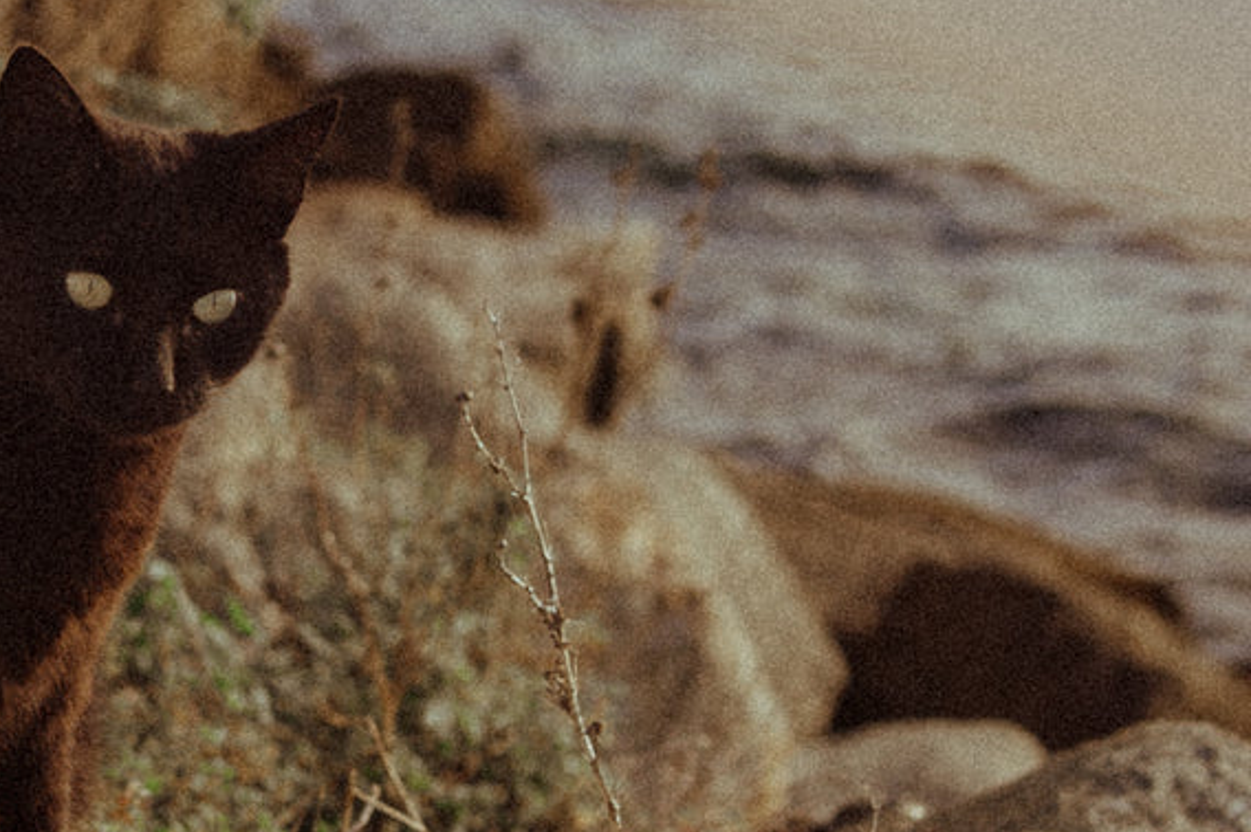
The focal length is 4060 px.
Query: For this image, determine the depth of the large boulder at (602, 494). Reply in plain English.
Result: The camera is 2.74 m from the large boulder at (602, 494).
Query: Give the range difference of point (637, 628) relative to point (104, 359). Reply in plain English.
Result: My estimate is 1.01 m.
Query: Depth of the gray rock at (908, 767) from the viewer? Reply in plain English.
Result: Looks like 2.71 m.
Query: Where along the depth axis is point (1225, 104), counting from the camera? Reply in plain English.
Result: Somewhere near 0.97 m.
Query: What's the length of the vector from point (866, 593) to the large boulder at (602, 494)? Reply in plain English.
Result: About 0.52 m, straight-line.
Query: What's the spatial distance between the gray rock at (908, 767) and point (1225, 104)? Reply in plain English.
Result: Around 1.79 m, point to point.
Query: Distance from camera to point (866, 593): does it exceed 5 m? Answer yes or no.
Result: no
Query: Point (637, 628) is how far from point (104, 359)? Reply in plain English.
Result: I'd say 1.08 m.
